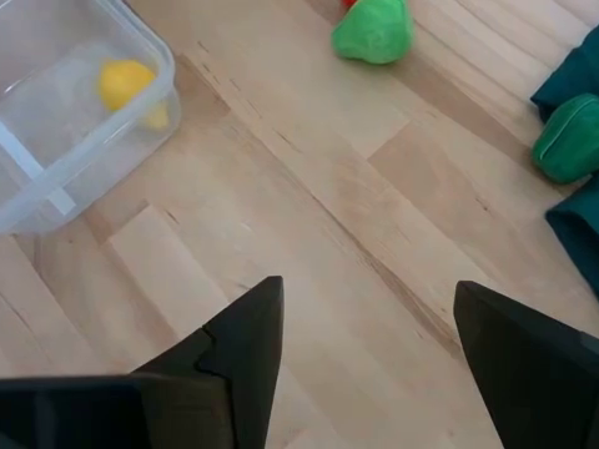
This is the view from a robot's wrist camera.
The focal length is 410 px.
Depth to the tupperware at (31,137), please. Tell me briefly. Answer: 339 mm.
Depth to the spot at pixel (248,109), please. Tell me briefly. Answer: 324 mm.
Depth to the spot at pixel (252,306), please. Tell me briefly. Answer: 87 mm.
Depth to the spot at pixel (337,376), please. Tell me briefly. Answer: 257 mm.
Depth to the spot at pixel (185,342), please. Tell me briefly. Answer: 72 mm.
